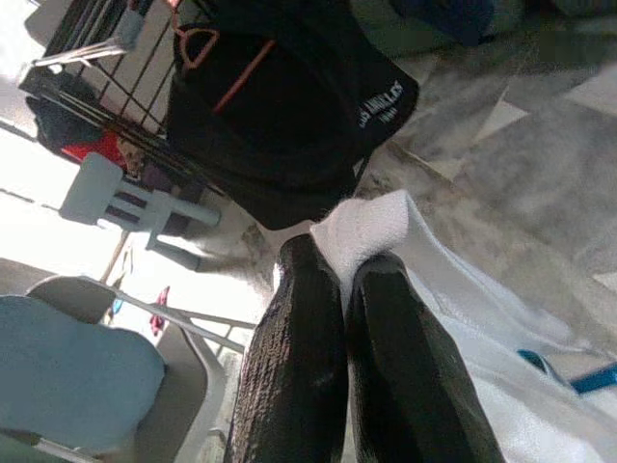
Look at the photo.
Find the distance between the spot at pixel [109, 431] and the camera.
The spot at pixel [109, 431] sits about 88.5 cm away.
Compare the spot at pixel [87, 353] with the white fabric located at [366, 227]: which one is closer to the camera?
The white fabric located at [366, 227] is closer.
From the viewpoint of this shot, is the spot at pixel [213, 98] under 100 cm away?
yes
